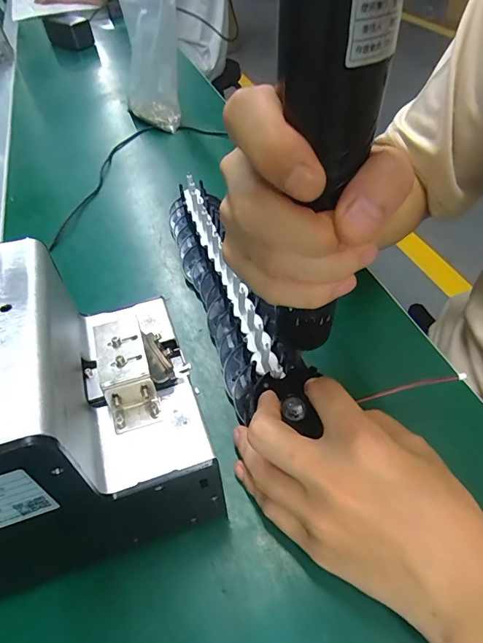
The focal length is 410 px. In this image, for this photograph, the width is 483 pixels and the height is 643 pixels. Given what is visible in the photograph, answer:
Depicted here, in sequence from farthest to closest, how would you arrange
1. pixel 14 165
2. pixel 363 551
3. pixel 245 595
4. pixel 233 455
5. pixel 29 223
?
pixel 29 223
pixel 14 165
pixel 233 455
pixel 245 595
pixel 363 551

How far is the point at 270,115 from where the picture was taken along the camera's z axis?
14.3cm

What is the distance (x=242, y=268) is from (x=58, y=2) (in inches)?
62.28

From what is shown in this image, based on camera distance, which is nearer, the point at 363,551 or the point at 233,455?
the point at 363,551

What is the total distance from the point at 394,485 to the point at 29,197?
107.5 cm

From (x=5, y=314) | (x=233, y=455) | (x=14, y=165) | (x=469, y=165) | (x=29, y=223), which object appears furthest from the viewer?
(x=29, y=223)

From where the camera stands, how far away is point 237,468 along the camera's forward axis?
0.27 meters

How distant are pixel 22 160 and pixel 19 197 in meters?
0.10

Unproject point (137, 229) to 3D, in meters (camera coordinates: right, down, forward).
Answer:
(-0.114, -0.101, 0.454)

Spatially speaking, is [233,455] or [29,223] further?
[29,223]

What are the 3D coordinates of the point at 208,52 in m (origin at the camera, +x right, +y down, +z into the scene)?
(-0.112, -0.911, 1.395)

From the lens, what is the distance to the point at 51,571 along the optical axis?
0.23 metres

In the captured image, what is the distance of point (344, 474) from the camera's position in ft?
0.64

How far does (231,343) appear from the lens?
33.4 centimetres

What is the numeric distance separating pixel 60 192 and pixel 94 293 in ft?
2.63

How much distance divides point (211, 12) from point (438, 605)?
1586 millimetres

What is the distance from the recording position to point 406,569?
0.620 ft

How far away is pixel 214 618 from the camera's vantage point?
0.22 m

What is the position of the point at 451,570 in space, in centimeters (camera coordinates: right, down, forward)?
(9.3, 11.0, 18.3)

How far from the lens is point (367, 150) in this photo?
0.16 meters

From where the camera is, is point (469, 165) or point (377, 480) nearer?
point (377, 480)

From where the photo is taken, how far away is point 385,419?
257 mm
